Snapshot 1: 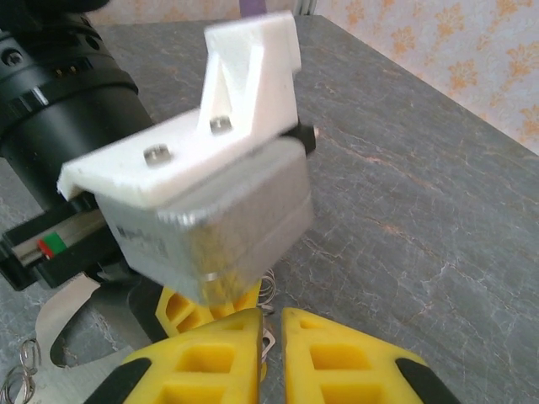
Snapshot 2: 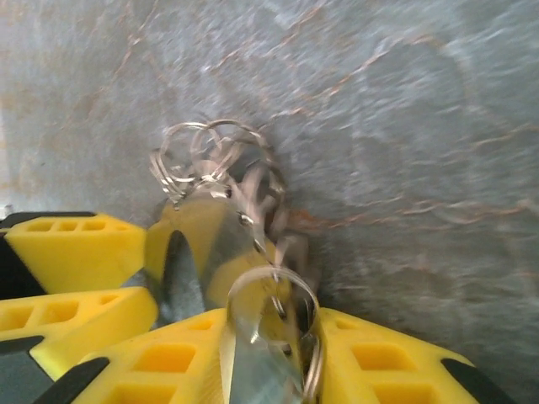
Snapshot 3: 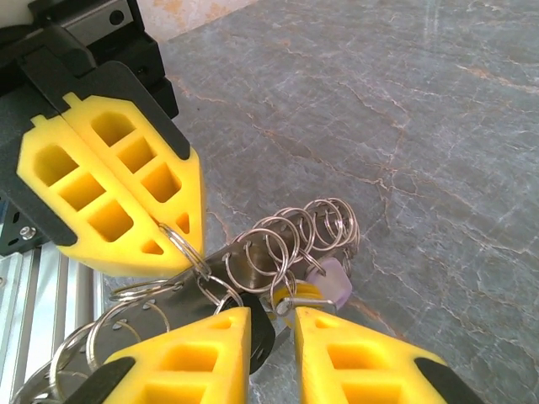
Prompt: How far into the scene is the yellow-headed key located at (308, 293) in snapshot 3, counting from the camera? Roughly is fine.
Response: 134 mm

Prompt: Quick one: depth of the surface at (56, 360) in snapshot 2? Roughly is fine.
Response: 93 mm

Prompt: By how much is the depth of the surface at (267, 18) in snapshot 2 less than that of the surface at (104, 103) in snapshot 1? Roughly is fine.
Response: 29 mm

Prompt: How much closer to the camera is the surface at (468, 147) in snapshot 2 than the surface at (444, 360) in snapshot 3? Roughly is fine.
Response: 117 mm

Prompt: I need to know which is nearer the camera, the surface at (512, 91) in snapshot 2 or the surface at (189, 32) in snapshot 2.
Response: the surface at (512, 91) in snapshot 2

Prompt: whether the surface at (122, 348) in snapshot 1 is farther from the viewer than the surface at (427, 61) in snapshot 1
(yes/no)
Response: no

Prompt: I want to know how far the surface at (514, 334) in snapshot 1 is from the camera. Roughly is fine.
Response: 283 mm

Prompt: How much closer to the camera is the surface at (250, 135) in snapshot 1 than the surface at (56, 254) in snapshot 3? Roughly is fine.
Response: 229 mm

